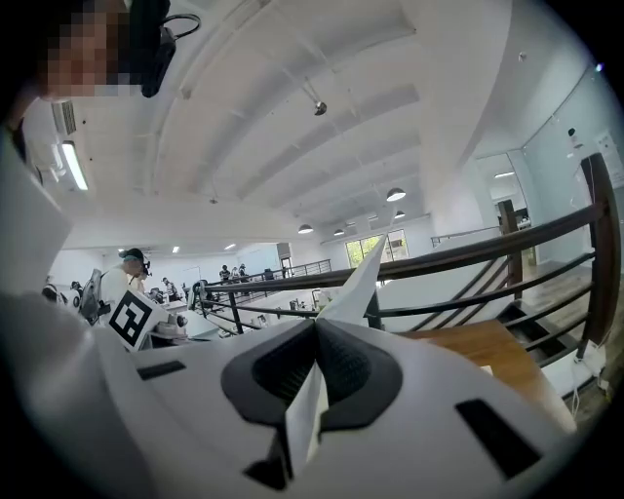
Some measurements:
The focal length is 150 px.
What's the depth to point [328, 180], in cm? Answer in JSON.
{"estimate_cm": 415.4}
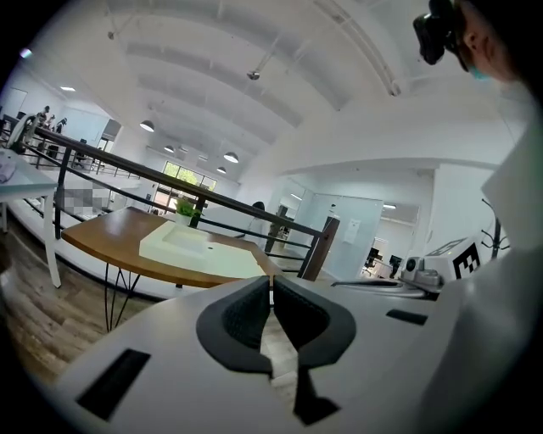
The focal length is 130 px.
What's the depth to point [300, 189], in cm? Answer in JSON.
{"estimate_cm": 457.3}
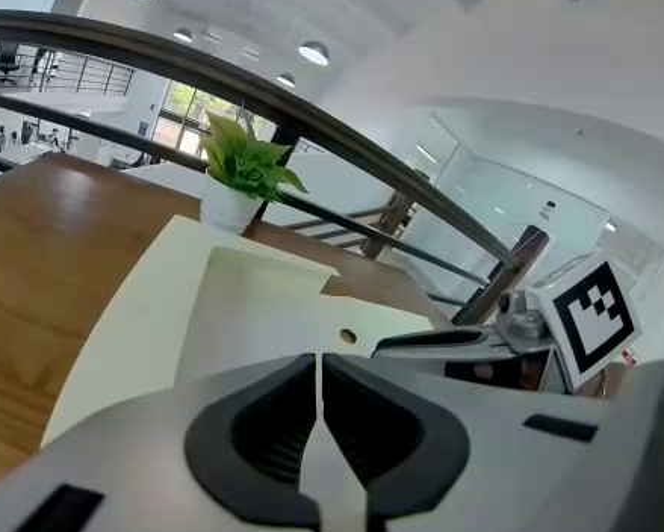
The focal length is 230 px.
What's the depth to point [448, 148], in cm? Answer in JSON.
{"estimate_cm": 348.5}
